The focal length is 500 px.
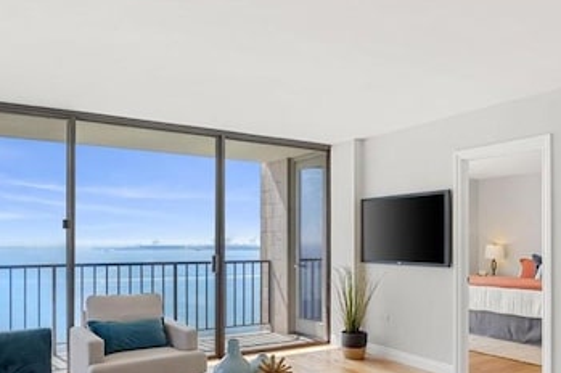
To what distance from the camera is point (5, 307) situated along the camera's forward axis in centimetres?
494

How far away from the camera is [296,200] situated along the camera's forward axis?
6133 millimetres

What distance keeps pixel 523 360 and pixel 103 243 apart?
14.2 feet

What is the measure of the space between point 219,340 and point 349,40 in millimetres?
3354

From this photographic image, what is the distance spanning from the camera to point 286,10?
2.57m

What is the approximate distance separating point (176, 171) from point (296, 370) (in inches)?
96.5

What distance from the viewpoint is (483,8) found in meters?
2.48

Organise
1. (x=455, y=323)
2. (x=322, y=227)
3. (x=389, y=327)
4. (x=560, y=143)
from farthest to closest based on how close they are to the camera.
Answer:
1. (x=322, y=227)
2. (x=389, y=327)
3. (x=455, y=323)
4. (x=560, y=143)

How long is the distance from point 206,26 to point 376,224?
3.11m

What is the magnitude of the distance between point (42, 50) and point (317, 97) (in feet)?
6.29

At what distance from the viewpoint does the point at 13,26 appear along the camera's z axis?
2.81 m

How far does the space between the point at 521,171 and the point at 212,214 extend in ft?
17.5

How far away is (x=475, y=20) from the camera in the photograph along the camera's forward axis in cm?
260

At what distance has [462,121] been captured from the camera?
4.47 m

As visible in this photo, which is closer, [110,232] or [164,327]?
[164,327]

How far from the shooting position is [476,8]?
8.14 ft

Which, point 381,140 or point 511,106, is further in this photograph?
point 381,140

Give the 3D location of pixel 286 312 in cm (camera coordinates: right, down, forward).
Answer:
(9, 160, 613)

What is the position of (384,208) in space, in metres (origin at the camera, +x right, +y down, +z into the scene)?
(1.10, 0.24, 5.15)

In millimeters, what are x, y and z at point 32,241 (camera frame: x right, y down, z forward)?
(-2154, 501, 4424)

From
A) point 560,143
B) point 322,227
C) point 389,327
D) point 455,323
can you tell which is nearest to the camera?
point 560,143

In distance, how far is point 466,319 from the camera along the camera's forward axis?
170 inches
